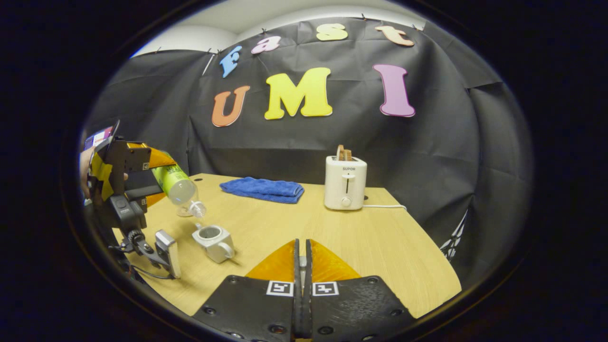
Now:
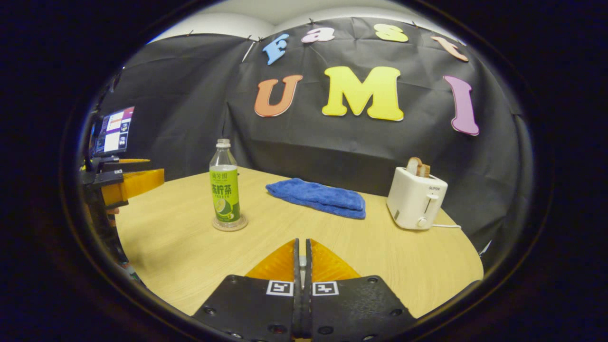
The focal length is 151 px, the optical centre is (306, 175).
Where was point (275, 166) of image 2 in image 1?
[232, 170]
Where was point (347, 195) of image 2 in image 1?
[285, 185]
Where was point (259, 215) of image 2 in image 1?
[211, 206]
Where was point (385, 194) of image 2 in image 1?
[323, 183]
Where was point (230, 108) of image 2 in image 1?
[193, 121]
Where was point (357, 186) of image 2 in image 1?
[300, 179]
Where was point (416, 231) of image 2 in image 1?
[345, 211]
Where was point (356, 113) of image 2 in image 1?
[291, 114]
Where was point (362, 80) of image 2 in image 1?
[296, 84]
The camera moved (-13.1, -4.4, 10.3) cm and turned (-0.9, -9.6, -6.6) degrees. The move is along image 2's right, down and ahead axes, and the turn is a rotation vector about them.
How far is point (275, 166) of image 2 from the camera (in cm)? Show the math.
Match in image 1: (232, 170)
Lens distortion: too large to triangulate
Estimated depth: about 79.3 cm
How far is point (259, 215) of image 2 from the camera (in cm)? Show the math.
Match in image 1: (211, 206)
Lens distortion: too large to triangulate
Estimated depth: about 37.4 cm
